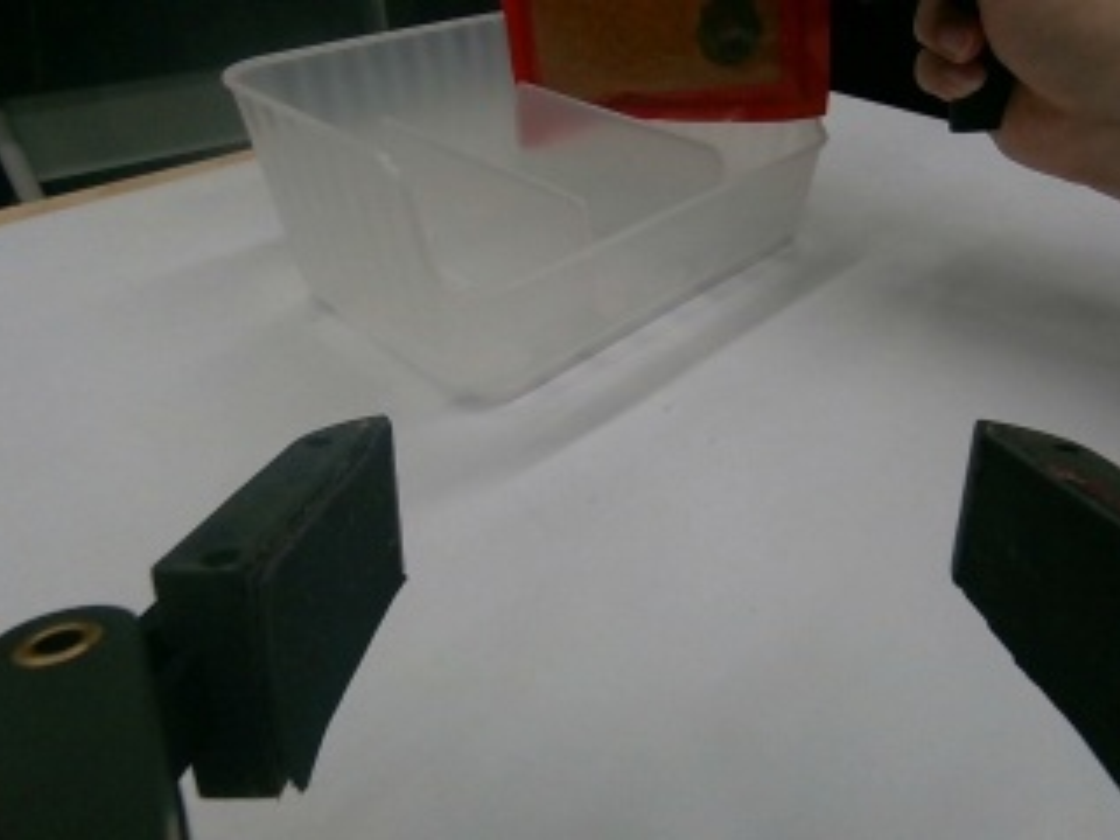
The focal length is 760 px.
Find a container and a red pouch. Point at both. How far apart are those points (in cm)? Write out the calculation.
Container: at (509, 218), depth: about 29.3 cm
Red pouch: at (663, 61), depth: about 34.4 cm
Offset across the image: about 10.7 cm
Depth offset = 34.4 - 29.3 = 5.1 cm
Distance = sqrt(offset across the image^2 + depth offset^2) = sqrt(10.7^2 + 5.1^2) = 11.9 cm
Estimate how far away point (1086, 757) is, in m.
0.180
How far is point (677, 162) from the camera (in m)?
0.313
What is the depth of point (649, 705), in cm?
18.7
